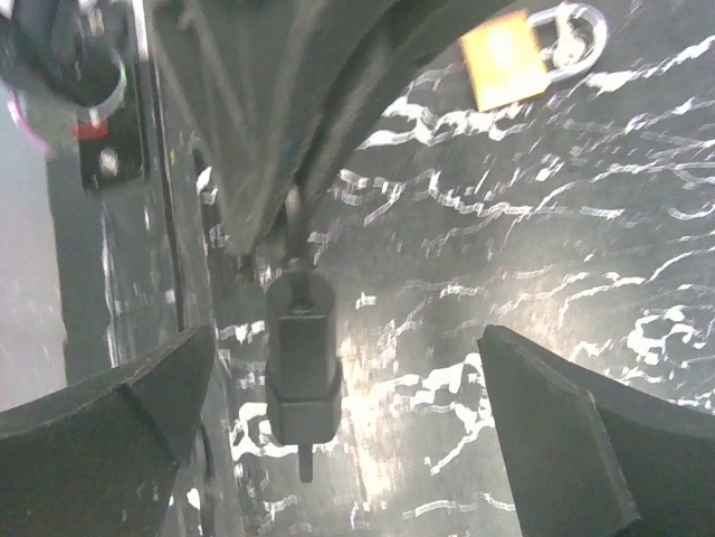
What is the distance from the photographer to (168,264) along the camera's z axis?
42.9 cm

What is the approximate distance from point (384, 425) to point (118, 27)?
449mm

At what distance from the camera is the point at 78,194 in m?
0.461

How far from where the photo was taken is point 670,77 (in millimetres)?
348

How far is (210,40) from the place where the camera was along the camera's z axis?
13.1 centimetres

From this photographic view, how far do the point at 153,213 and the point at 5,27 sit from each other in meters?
0.170

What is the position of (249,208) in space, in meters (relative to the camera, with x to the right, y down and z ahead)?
(-0.034, -0.019, 0.154)

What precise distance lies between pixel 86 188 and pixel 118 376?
0.426 meters

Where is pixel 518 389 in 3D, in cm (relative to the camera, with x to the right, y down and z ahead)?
(3.9, 2.9, 11.7)

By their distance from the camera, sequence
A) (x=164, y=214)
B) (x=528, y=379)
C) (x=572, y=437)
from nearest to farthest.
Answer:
(x=572, y=437) → (x=528, y=379) → (x=164, y=214)

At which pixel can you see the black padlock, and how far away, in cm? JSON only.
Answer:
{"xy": [302, 352], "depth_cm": 16.0}

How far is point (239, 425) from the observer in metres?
0.390

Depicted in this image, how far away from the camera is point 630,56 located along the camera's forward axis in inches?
14.04

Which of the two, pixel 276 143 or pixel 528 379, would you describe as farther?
pixel 276 143

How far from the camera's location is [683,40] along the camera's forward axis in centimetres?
34.9

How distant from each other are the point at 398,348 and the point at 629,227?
186mm

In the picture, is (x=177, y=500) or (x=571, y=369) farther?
(x=177, y=500)

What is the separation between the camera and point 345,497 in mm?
362
